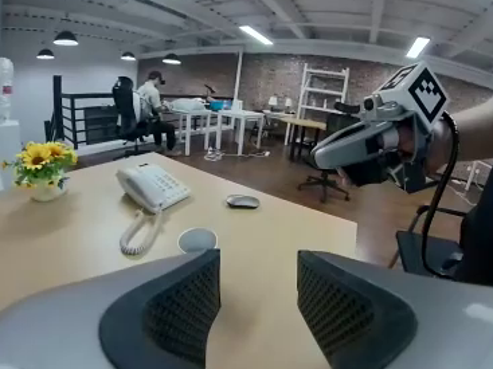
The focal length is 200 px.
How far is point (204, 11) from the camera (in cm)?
371.4
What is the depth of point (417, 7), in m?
2.199
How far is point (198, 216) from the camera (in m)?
0.554
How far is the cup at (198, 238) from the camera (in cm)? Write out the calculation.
Real size ≈ 7.3 cm
Edge pixels: (177, 243), (216, 235)
Size in the image = sqrt((216 - 177)^2 + (243 - 235)^2) = 40 px
Distance = focal length * real size / size in the image = 200 * 7.3 / 40 = 36.5 cm
